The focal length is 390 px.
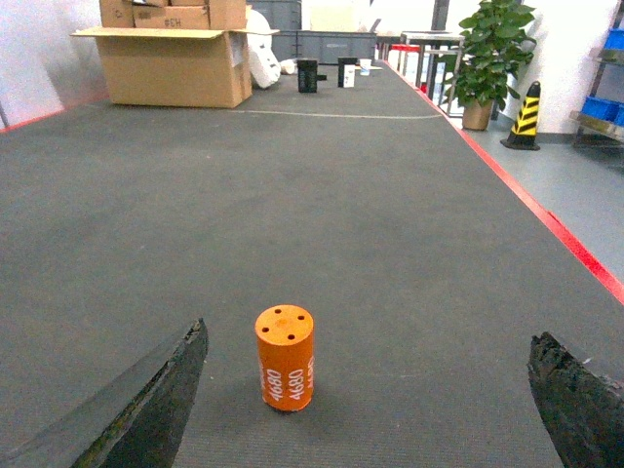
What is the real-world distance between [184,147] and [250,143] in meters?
0.166

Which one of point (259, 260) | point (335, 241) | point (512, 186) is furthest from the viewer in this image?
point (512, 186)

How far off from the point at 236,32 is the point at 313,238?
111.1cm

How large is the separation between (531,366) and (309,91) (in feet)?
5.867

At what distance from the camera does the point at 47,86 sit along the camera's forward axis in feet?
4.214

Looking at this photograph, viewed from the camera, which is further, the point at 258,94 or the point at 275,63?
the point at 275,63

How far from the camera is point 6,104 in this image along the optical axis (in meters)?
1.134

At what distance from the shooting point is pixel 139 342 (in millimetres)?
392

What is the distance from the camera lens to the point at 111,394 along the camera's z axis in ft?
0.227

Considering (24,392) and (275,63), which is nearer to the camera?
(24,392)

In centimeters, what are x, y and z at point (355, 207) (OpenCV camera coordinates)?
(6.5, -6.2, 69.3)

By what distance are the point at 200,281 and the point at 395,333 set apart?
0.810 feet

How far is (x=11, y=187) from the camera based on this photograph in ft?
2.438

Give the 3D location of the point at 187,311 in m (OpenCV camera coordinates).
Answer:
(-0.148, 0.078, 0.434)

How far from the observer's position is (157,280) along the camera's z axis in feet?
1.596

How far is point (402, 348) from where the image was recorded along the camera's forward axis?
391mm

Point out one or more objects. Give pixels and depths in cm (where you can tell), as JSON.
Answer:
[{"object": "striped cone", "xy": [526, 116]}, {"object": "cap", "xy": [285, 358], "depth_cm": 29.0}, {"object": "potted plant", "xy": [489, 58]}]

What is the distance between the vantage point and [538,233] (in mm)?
621
